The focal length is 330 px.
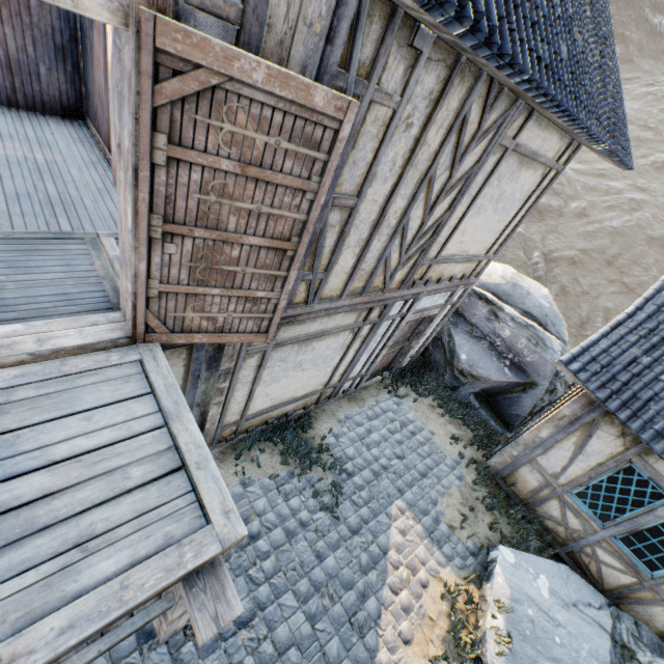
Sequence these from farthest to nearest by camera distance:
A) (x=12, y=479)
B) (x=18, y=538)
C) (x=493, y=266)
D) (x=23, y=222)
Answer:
(x=493, y=266) → (x=23, y=222) → (x=12, y=479) → (x=18, y=538)

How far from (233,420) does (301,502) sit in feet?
5.77

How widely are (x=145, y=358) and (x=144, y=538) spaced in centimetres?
135

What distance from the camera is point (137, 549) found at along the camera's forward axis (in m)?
1.89

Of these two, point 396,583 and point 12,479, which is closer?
point 12,479

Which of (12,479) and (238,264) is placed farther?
(238,264)

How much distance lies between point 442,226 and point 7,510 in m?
5.01

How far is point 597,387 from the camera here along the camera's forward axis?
17.3 feet

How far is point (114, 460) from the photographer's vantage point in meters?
2.16

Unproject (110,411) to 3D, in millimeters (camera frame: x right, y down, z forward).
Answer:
(-1583, 567, 2373)

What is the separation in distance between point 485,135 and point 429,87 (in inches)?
49.4

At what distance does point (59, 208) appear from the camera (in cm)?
388

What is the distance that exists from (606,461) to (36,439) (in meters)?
7.67

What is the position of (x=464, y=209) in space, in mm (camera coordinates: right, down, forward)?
(1882, -1749, 4723)

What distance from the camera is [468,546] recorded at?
598cm

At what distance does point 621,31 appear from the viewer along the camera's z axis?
2542 inches

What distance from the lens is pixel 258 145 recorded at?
2062 millimetres

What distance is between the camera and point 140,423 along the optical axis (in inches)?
94.0

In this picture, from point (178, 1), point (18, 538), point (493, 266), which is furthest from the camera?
point (493, 266)

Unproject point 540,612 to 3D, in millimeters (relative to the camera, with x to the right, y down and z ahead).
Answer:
(3265, 4405, 5211)

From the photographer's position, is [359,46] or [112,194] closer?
[359,46]

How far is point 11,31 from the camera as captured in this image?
4.67m

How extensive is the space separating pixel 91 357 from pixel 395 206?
3.29 meters
